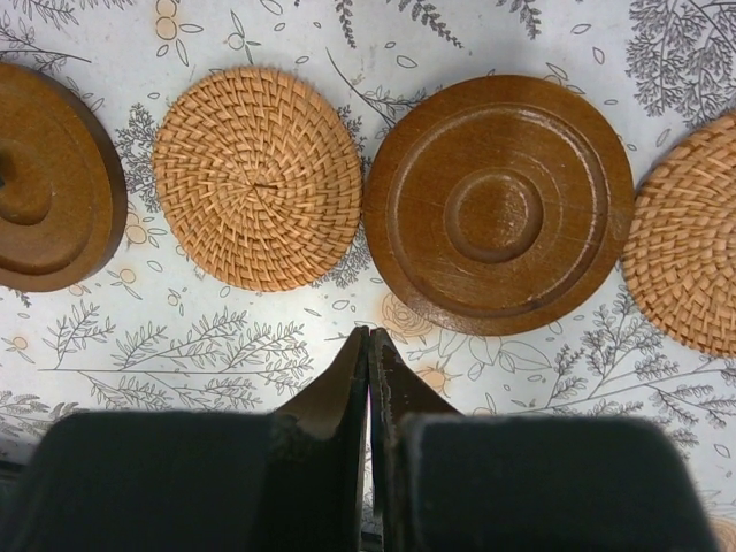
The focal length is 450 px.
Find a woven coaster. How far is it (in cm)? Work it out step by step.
Position in the image: (257, 167)
Endpoints: (223, 72), (295, 287)
Size in the image = sqrt((295 - 223)^2 + (287 - 72)^2) = 227 px
Physical size ≈ 9.8 cm
Distance = focal length * physical size / size in the image = 450 * 9.8 / 227 = 19.4 cm
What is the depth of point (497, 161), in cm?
18.1
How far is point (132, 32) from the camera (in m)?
0.19
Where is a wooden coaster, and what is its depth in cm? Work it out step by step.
Position in the image: (499, 192)
Endpoints: (365, 205), (631, 205)
Size in the image = 631 - 365 = 266 px
Physical size ≈ 10.8 cm
Distance = focal length * physical size / size in the image = 450 * 10.8 / 266 = 18.3 cm
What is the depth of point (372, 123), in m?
0.19
